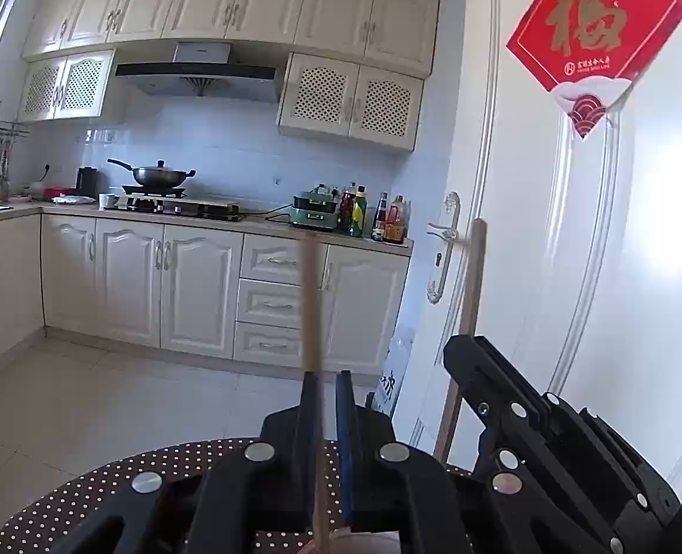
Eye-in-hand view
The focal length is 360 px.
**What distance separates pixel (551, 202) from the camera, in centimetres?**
45.8

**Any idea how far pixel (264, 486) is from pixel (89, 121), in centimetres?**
223.1

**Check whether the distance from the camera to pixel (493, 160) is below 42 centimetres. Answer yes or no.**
No.

